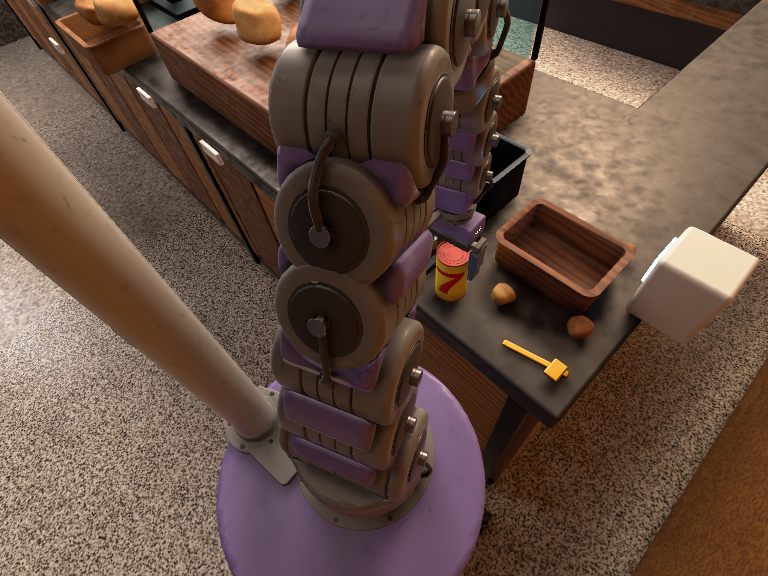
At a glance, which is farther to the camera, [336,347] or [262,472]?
[262,472]

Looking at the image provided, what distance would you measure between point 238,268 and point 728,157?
2.030 metres

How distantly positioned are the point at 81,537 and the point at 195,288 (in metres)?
1.120

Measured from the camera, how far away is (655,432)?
1587mm

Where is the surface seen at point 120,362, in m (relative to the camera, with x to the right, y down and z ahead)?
(-1.231, 0.348, 1.952)

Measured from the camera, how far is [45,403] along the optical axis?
1863mm

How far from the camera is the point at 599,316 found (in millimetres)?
840

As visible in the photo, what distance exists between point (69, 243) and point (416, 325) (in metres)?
0.246

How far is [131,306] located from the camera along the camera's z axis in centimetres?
29.9

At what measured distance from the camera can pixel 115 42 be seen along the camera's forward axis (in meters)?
1.541

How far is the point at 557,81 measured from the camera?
1.325m

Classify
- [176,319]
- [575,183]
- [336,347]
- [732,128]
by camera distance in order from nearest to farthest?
[336,347] < [176,319] < [575,183] < [732,128]

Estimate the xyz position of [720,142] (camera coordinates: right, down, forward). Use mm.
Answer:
(888, -384, 1103)

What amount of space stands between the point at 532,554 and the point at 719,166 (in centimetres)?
129.5

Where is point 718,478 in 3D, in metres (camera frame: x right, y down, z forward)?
(1.037, 0.591, 1.296)

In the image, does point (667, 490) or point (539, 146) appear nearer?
point (539, 146)

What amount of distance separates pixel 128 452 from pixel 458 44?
78.22 inches

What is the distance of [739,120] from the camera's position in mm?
1147

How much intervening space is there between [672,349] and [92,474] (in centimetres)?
243.6

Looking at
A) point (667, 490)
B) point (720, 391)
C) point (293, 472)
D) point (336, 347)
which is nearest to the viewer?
point (336, 347)

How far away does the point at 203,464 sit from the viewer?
5.431 feet

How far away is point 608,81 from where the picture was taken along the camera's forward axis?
2927 millimetres

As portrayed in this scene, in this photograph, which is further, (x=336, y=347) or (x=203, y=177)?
(x=203, y=177)
